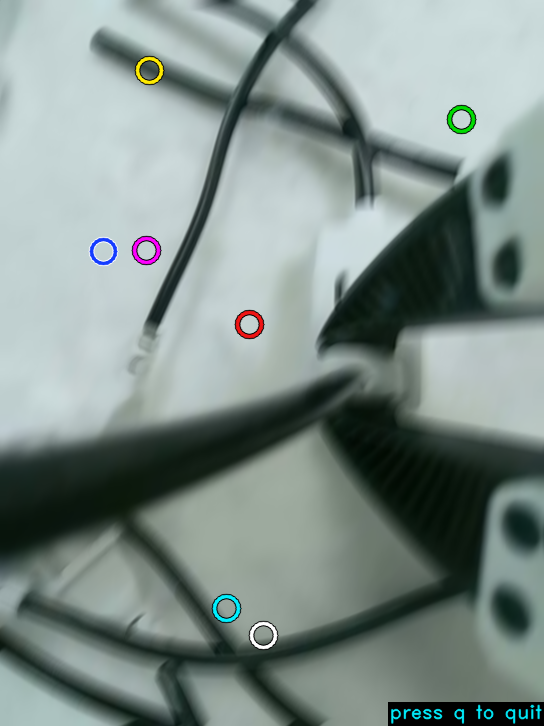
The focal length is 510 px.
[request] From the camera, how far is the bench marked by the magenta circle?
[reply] 16.7 centimeters
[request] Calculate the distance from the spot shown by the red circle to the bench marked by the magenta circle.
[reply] 4.3 centimeters
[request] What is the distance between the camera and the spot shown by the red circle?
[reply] 15.8 centimeters
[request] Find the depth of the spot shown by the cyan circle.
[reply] 14.7 centimeters
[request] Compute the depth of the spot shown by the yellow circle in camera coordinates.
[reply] 17.1 centimeters
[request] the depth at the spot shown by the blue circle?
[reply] 17.0 centimeters
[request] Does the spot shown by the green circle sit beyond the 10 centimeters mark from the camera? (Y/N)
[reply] Y
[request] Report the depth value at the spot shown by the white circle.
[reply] 14.5 centimeters
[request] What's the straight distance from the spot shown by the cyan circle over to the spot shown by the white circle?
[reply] 1.3 centimeters
